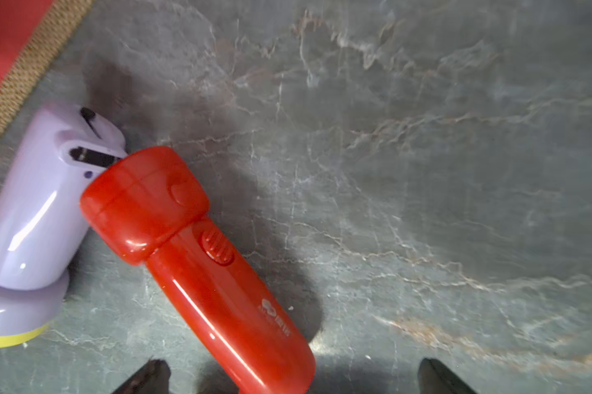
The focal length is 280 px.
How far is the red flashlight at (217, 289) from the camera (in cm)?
11.3
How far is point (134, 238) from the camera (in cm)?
10.9
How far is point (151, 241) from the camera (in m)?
0.110
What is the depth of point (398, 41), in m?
0.115
